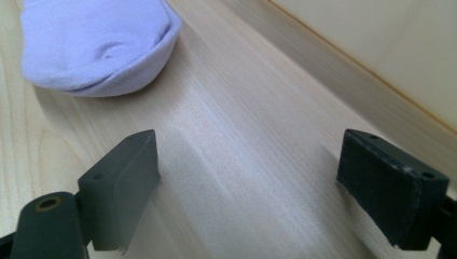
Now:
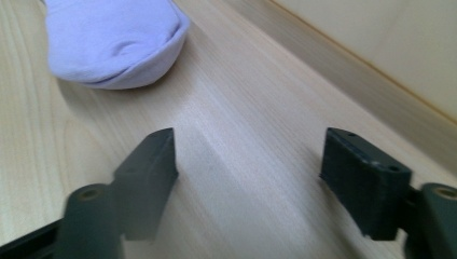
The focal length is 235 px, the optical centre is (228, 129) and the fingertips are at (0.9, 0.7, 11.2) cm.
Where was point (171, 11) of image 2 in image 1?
[162, 9]
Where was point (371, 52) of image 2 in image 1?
[375, 59]
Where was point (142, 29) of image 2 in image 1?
[129, 29]
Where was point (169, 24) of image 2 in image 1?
[159, 24]
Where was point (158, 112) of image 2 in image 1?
[145, 121]
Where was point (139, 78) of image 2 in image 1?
[124, 85]
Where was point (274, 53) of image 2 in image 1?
[271, 58]
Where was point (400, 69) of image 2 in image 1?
[405, 79]
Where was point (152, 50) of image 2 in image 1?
[139, 54]
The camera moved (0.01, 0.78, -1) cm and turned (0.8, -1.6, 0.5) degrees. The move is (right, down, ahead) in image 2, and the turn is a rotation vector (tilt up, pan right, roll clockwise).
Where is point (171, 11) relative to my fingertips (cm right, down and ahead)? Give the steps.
Same point in image 1: (162, 9)
Lens distortion: small
With the camera's turn undone = (162, 9) rotated by (-0.8, 1.6, -0.5) degrees = (168, 15)
Disparity in y = 15 - 11 = 4 px, too small to triangulate
Depth ≈ 14.3 cm
Right of the camera = (x - centre x) * depth / focal length = (171 - 228) * 14.3 / 235 = -3.5 cm
Down from the camera = (y - centre y) * depth / focal length = (11 - 129) * 14.3 / 235 = -7.2 cm
From the fingertips = (right, down, depth) - fingertips = (-3.5, -7.2, 14.3) - (0.9, 0.7, 11.2) = (-4.4, -7.9, 3.1) cm
Is that point where the fingertips would close? no
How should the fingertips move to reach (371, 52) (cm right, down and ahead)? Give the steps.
Same point in image 1: (375, 59)
Lens distortion: small
With the camera's turn undone = (375, 59) rotated by (-0.8, 1.6, -0.5) degrees = (383, 60)
Disparity in x = 383 - 371 = 12 px
Pixels from centre = 383 - 228 = 155 px
Depth = (focal length * move right - pixels from centre * move ahead) / disparity = (235 * 0.01 - 155 * (-1)) / 12 = (2.35 - (-155)) / 12 = 157.35 / 12 = 13.1 cm
Right of the camera = (x - centre x) * depth / focal length = (371 - 228) * 13.1 / 235 = 8.0 cm
Down from the camera = (y - centre y) * depth / focal length = (52 - 129) * 13.1 / 235 = -4.3 cm
From the fingertips = (right, down, depth) - fingertips = (8.0, -4.3, 13.1) - (0.9, 0.7, 11.2) = (7.1, -5.0, 1.9) cm
Is that point where the fingertips would close? no
